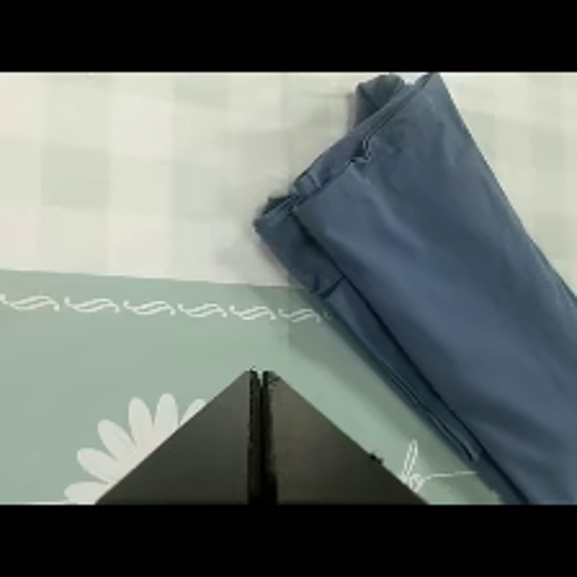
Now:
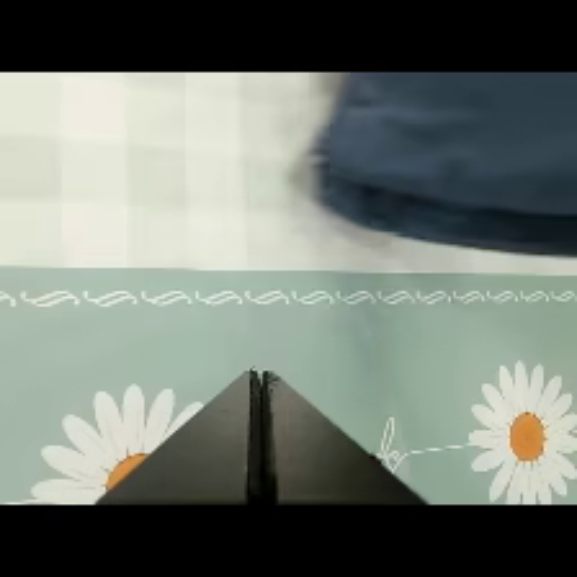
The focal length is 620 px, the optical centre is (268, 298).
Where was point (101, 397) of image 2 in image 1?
[135, 404]
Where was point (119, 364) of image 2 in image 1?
[155, 372]
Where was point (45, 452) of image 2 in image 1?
[80, 455]
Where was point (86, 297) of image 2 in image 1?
[125, 305]
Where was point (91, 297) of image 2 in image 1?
[131, 305]
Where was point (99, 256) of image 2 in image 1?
[140, 266]
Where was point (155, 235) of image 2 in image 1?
[195, 248]
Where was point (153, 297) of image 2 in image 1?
[190, 308]
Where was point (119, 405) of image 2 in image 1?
[153, 413]
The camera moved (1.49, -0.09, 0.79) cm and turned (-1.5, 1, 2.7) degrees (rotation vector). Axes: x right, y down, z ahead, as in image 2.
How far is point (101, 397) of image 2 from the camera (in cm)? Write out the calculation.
In image 1: (135, 404)
Lens distortion: small
Corrected for the turn = (135, 404) rotated by (1.5, -1, -2.7) degrees = (129, 394)
Parallax in x = 129 - 101 = 28 px
Pixels from centre = 129 - 268 = -139 px
Depth = (focal length × move right - pixels from centre × move ahead) / parallax = (620 × 1.49 - (-139) × 0.79) / 28 = (923.8 - (-109.81)) / 28 = 1033.61 / 28 = 36.9 cm
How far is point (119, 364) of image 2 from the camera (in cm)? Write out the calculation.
In image 1: (155, 372)
Lens distortion: small
Corrected for the turn = (155, 372) rotated by (1.5, -1, -2.7) degrees = (147, 361)
Parallax in x = 147 - 119 = 28 px
Pixels from centre = 147 - 268 = -121 px
Depth = (focal length × move right - pixels from centre × move ahead) / parallax = (620 × 1.49 - (-121) × 0.79) / 28 = (923.8 - (-95.59)) / 28 = 1019.39 / 28 = 36.4 cm
